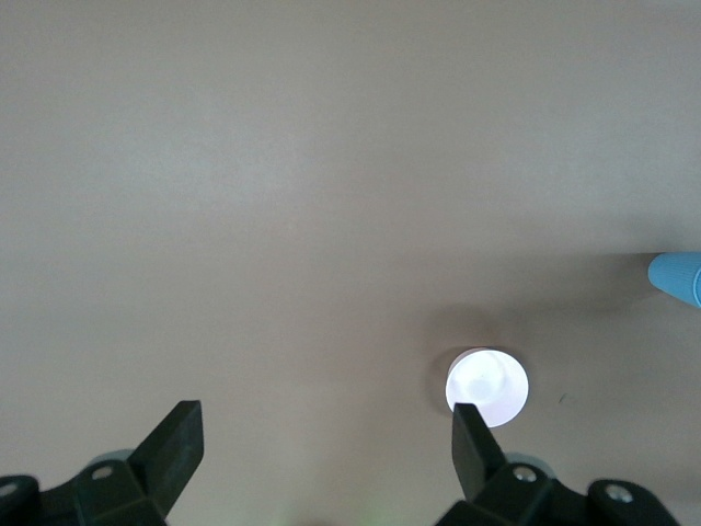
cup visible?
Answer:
Yes
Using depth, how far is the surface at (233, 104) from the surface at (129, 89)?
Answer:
Roughly 0.151 m
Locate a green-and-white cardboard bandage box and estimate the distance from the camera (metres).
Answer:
Green-and-white cardboard bandage box not found
